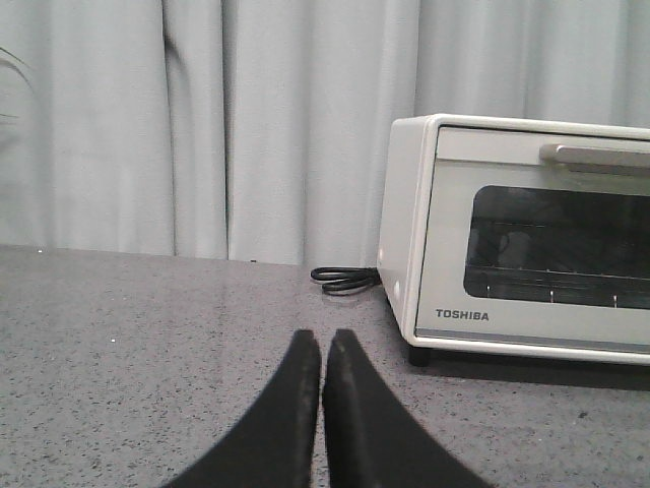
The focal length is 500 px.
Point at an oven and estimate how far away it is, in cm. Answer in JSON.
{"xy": [527, 304], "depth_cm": 38.9}
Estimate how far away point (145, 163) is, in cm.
68.1
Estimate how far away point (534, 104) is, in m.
0.687
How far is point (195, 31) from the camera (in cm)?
64.9
